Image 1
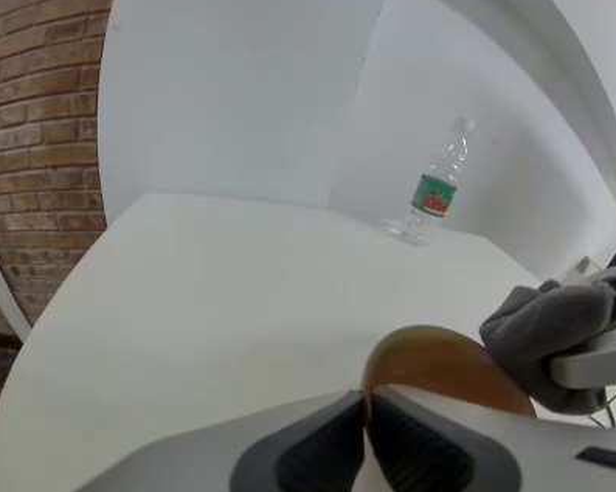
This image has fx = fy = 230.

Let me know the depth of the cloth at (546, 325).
74 mm.
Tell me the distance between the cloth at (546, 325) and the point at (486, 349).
54 mm.
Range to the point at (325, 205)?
437 mm.
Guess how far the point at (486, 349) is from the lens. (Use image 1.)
118 mm.
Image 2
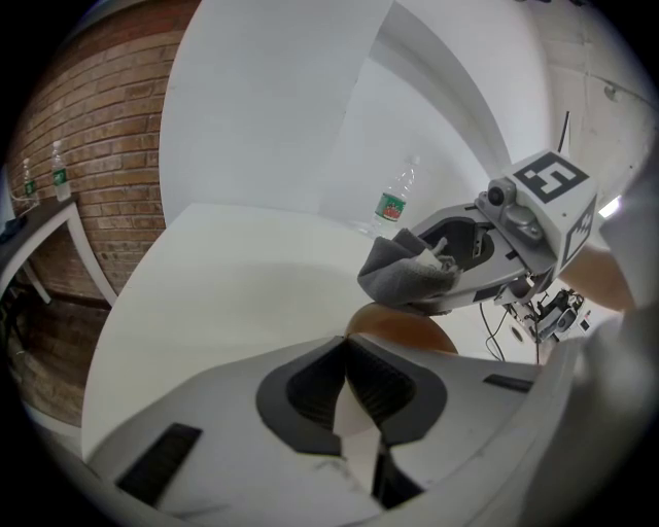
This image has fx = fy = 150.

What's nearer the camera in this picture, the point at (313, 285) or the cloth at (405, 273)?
The cloth at (405, 273).
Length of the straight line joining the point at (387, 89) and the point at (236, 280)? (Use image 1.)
536 mm.
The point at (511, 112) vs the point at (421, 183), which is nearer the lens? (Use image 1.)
The point at (421, 183).
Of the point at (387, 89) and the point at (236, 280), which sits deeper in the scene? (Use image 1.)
The point at (387, 89).
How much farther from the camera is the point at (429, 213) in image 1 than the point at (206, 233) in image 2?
128 mm.
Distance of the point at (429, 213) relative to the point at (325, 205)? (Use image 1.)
187 mm.
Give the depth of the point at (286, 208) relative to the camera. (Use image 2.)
374 mm.
